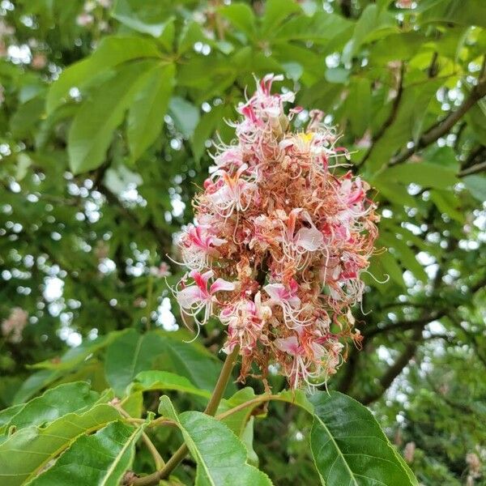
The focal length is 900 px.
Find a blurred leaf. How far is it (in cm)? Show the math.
Pixel: (104, 117)
Edges: (70, 168), (140, 61)
Apparent span = √((140 − 70)² + (168 − 61)²) = 128 px
Real span ≈ 13.1 cm
Distance from the camera = focal length × real span ÷ apparent span = 900 × 13.1 ÷ 128 = 92.1 cm
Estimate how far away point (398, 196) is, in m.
0.908
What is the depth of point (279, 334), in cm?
57.7
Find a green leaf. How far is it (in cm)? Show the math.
Pixel: (95, 458)
Edges: (29, 485), (142, 431)
Apparent span = √((142 − 29)² + (485 − 431)²) = 125 px
Real span ≈ 7.2 cm
Distance from the camera = focal length × real span ÷ apparent span = 900 × 7.2 ÷ 125 = 51.8 cm
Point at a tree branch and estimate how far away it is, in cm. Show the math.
Pixel: (206, 411)
Edges: (151, 485), (239, 347)
Apparent span = √((239 − 151)² + (485 − 347)²) = 164 px
Real span ≈ 10.6 cm
Distance from the camera = focal length × real span ÷ apparent span = 900 × 10.6 ÷ 164 = 58.2 cm
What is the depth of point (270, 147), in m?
0.596
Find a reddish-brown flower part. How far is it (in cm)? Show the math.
Pixel: (280, 242)
Edges: (275, 77), (292, 385)
Apparent span = √((292 − 275)² + (385 − 77)²) = 308 px
Real span ≈ 20.0 cm
Distance from the camera = focal length × real span ÷ apparent span = 900 × 20.0 ÷ 308 = 58.4 cm
